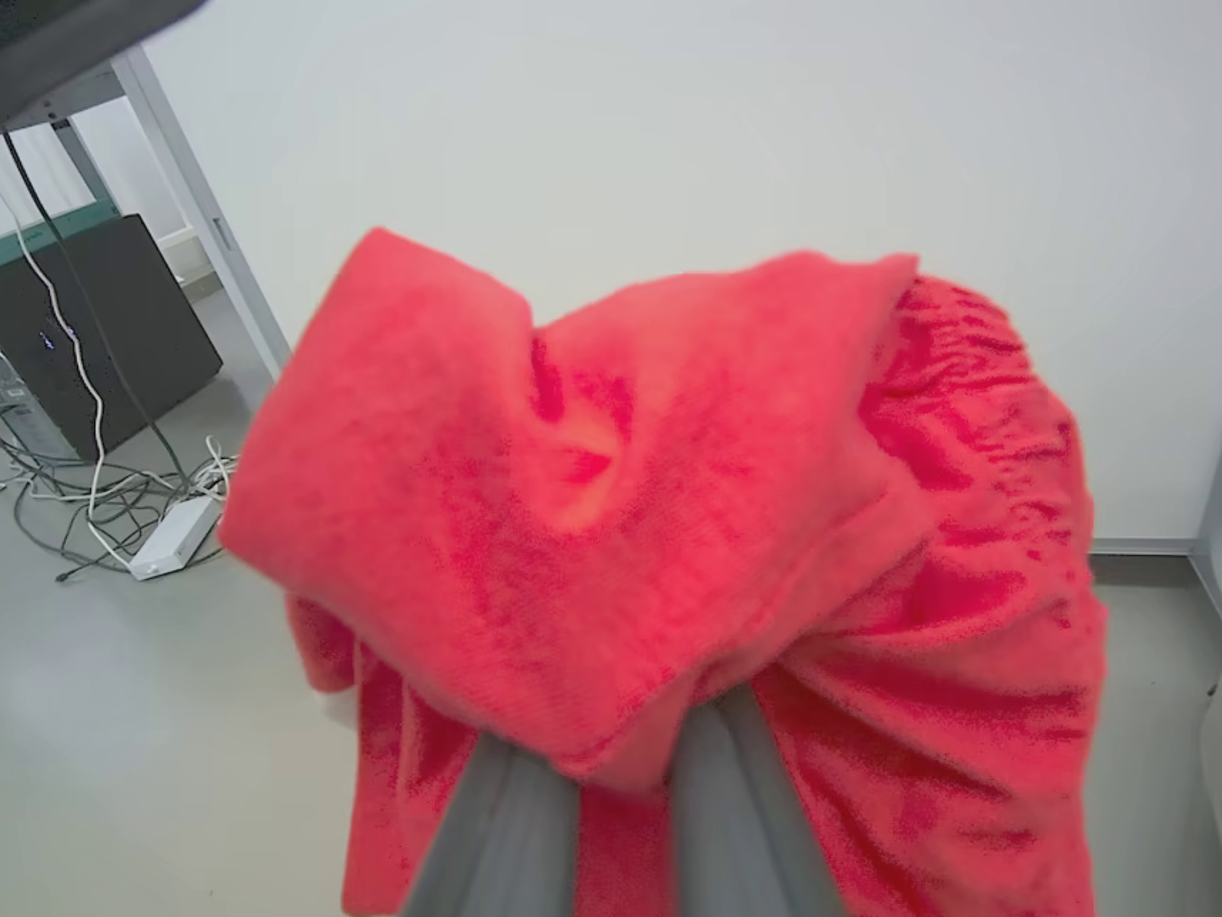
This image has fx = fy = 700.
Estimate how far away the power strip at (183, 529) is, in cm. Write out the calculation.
Actual size ≈ 18.6 cm
Opposite edges: (146, 579), (208, 496)
Apparent size = sqrt((208 - 146)^2 + (579 - 496)^2) = 104 px
Distance from the camera = focal length * actual size / apparent size = 700 * 18.6 / 104 = 125.2 cm
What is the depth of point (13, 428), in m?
1.603
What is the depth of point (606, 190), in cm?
60.2
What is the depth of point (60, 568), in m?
1.256
